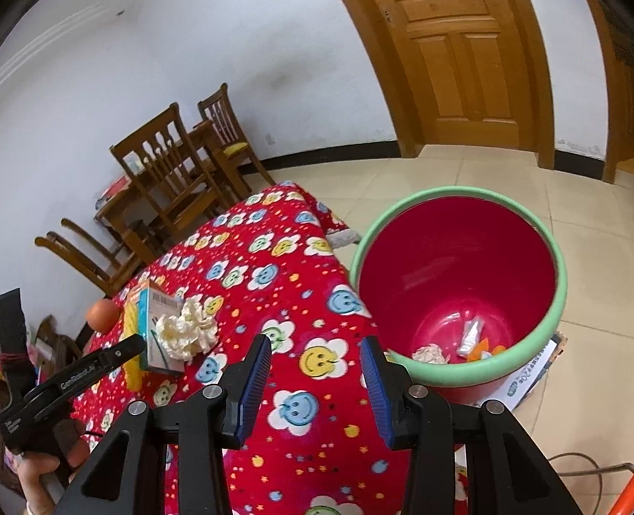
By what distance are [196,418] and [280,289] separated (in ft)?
0.67

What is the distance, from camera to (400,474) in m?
0.10

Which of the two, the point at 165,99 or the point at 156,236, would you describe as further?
the point at 165,99

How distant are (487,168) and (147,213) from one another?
8.385 ft

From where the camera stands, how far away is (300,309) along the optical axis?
23.0cm

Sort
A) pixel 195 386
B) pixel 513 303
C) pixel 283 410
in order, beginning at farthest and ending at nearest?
pixel 513 303 → pixel 195 386 → pixel 283 410

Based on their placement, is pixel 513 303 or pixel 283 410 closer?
pixel 283 410

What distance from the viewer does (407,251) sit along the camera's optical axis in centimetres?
35.5

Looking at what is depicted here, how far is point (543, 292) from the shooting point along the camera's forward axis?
0.673ft

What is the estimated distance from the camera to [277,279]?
0.27m

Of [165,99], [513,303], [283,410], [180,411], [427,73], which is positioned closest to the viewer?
[180,411]

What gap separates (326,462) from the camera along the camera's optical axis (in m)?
0.13

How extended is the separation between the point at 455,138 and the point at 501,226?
1514 mm

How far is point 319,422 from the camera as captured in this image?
0.15 m

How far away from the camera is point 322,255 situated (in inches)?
10.76

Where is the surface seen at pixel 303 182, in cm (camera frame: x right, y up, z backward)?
(-9.9, 55.1, -186.5)

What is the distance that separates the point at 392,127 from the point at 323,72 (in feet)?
1.86

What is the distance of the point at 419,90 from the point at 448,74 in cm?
24.0

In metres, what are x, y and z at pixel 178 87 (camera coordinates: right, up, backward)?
(-1.444, 1.812, -2.043)

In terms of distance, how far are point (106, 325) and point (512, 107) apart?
6.421 feet

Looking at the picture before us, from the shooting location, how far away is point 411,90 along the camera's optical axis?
4.420 ft

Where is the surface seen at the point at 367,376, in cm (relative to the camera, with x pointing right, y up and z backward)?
(2.1, -4.8, -9.8)

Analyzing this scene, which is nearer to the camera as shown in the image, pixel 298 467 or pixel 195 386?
pixel 298 467
